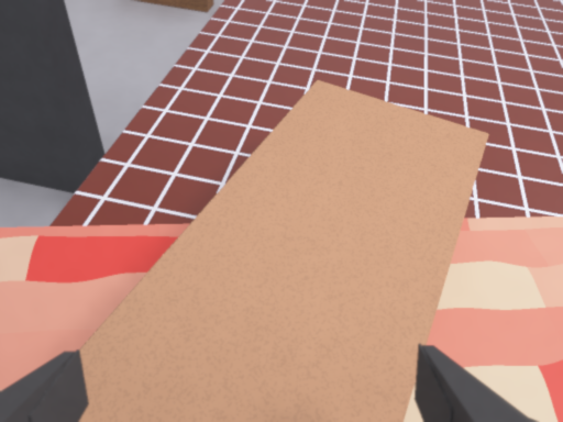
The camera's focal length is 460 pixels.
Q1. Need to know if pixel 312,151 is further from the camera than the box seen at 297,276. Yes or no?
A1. yes

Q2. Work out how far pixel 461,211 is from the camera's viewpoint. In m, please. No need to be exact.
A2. 0.22m

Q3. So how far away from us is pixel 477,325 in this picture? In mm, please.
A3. 254mm

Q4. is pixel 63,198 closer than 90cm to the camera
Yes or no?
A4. no

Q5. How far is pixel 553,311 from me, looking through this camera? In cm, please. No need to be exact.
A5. 26cm

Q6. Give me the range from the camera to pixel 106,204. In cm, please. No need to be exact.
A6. 30cm

